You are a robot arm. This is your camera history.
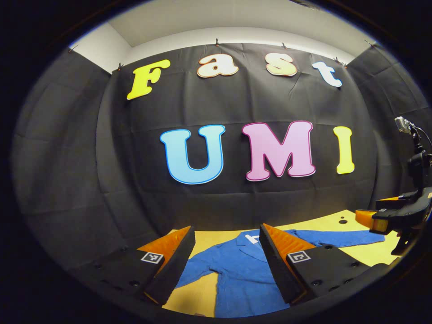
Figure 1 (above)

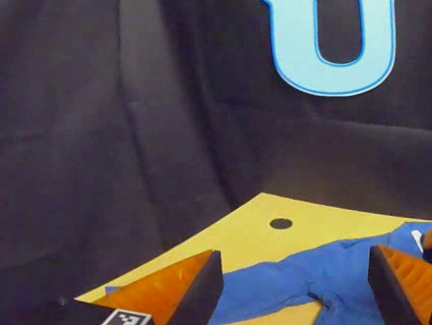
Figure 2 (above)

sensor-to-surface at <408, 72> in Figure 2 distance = 0.555 m
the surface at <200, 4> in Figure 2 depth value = 0.793 m
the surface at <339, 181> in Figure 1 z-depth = 0.590 m
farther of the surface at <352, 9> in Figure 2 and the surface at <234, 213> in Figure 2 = the surface at <234, 213> in Figure 2
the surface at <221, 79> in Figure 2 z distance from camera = 0.853 m
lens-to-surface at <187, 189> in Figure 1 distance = 0.720 m
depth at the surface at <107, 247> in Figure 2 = 0.971 m
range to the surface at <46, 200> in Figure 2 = 0.824 m
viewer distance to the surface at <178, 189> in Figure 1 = 0.726 m
